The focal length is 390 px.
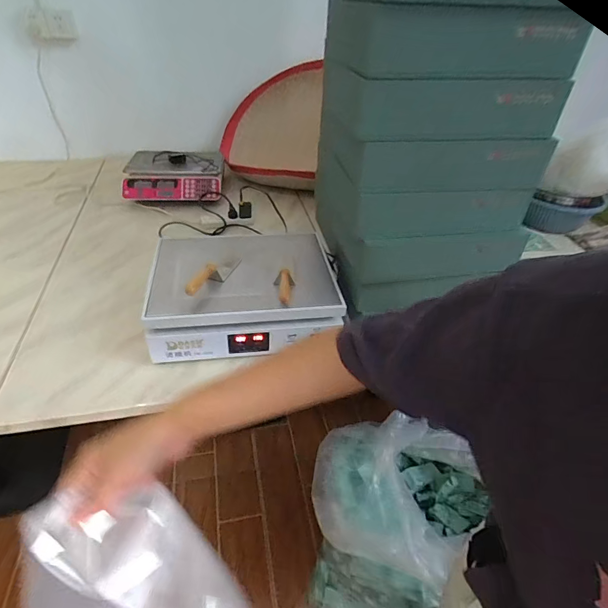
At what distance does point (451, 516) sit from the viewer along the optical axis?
1.116m

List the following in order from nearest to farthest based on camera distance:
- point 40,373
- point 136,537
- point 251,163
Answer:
point 136,537, point 40,373, point 251,163

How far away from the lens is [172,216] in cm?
137.0

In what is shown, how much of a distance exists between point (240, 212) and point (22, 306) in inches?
27.39

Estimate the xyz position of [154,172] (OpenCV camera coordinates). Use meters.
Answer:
(-0.559, -0.490, 1.422)

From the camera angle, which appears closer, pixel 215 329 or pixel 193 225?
pixel 215 329

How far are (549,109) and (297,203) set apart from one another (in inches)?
38.11

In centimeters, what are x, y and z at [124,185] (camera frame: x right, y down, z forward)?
(-63.4, -41.8, 134.6)

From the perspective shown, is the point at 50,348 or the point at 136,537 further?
the point at 50,348

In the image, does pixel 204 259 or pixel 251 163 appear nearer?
pixel 204 259

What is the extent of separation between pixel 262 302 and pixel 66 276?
1.866ft

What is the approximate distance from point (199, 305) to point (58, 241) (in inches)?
28.91

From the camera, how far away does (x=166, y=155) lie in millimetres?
1488

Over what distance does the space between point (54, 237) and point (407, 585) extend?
138.9 cm

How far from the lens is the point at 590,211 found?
4.542 ft

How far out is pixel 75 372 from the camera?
0.820 m

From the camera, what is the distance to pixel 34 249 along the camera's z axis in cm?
119.1

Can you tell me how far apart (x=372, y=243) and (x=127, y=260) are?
0.691 meters

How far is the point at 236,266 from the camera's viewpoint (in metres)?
0.905

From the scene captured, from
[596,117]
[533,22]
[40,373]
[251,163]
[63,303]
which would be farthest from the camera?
[251,163]

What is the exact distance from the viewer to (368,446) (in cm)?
108.4

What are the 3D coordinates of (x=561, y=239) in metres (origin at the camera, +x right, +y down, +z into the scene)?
(0.909, -0.230, 1.380)

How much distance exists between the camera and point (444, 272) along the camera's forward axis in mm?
840
